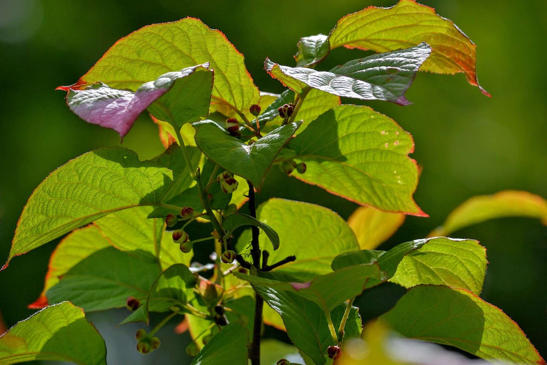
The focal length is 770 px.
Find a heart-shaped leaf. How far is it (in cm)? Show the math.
Location: (359, 75)
Edges: (272, 76), (417, 70)
Apparent size = sqrt((417 - 272)**2 + (76 - 70)**2) = 145 px
True size ~ 8.0 cm
Distance from the camera = focal length * true size / apparent size = 770 * 8.0 / 145 = 42.5 cm
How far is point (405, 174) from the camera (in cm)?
53.5
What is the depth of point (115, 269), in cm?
58.5
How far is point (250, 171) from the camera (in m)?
0.41
